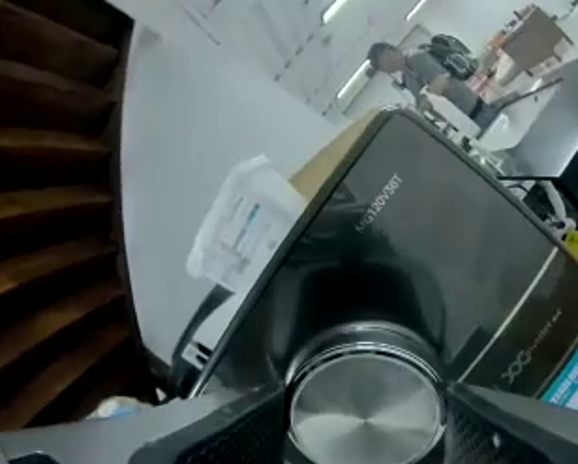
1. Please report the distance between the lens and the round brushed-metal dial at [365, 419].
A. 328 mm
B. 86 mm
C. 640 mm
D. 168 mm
B
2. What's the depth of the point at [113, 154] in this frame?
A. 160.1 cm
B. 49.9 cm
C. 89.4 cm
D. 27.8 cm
A
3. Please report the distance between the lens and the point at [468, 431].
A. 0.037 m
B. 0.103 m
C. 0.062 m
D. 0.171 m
C
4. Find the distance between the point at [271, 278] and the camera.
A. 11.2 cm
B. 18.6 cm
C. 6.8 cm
A
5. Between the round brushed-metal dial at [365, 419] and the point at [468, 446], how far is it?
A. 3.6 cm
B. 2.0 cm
A
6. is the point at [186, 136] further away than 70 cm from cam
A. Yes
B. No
A
